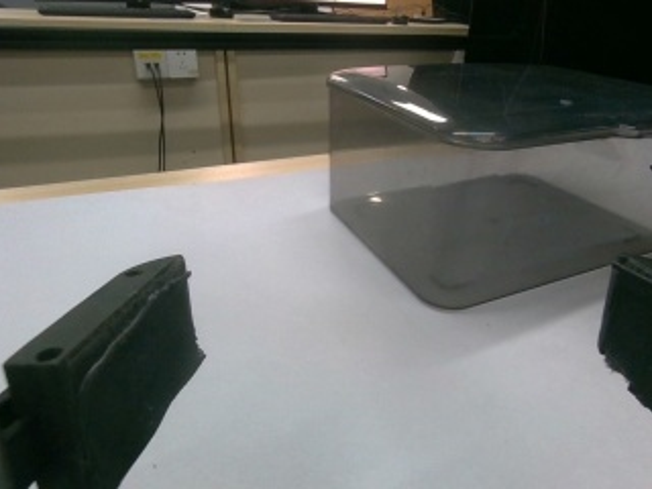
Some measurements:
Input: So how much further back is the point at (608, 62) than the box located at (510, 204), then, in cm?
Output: The additional distance from the camera to the point at (608, 62), beyond the box located at (510, 204), is 104.5 cm.
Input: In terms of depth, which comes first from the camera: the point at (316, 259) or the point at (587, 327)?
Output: Weighing the point at (316, 259) against the point at (587, 327) for camera distance, the nearer is the point at (587, 327).
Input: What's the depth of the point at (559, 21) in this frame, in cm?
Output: The depth of the point at (559, 21) is 133.1 cm.
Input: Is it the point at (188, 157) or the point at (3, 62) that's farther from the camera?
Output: Given the point at (188, 157) and the point at (3, 62), the farther one from the lens is the point at (188, 157).
